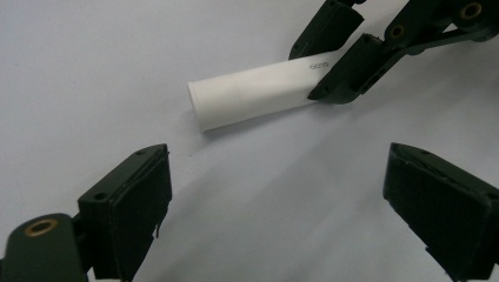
The estimated length of the slim white tube is 65 mm.
To grasp the slim white tube, the gripper must open about 23 mm.
From where the picture was taken, the slim white tube is about 123 mm away.
